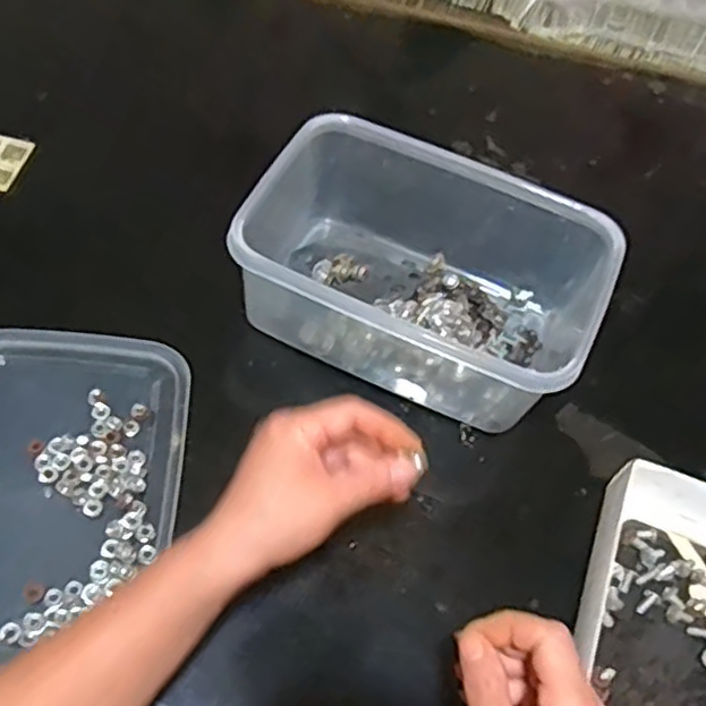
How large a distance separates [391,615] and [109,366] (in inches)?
10.10

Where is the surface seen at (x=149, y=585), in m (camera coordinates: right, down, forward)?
(-0.101, 0.116, 0.348)

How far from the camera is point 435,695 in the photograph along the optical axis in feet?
1.381

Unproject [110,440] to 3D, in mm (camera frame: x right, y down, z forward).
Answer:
(-163, 59, 479)

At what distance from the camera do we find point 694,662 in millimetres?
463

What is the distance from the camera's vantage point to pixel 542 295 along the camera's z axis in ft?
2.040

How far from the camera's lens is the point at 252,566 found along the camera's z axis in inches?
14.25

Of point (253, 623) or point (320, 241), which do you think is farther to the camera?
point (320, 241)

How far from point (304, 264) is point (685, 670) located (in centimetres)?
38.4

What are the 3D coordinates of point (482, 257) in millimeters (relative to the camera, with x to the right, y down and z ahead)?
(102, -74, 638)

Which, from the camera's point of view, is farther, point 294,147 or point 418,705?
point 294,147

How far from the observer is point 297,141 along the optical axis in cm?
55.6

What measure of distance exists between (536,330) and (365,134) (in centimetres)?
19.7

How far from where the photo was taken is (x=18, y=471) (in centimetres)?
45.2

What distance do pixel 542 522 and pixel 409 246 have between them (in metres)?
0.245

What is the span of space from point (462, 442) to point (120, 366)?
249 mm

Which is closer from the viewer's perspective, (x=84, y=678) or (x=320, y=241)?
(x=84, y=678)

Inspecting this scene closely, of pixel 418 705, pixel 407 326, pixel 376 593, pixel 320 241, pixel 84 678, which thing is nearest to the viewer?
pixel 84 678

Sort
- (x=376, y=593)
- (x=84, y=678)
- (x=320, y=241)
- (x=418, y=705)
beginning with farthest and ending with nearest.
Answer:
(x=320, y=241) → (x=376, y=593) → (x=418, y=705) → (x=84, y=678)

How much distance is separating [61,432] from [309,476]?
0.202 metres

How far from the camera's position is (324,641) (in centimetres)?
43.6

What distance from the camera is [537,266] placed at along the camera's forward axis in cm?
62.5

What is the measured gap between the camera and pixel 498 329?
1.906ft
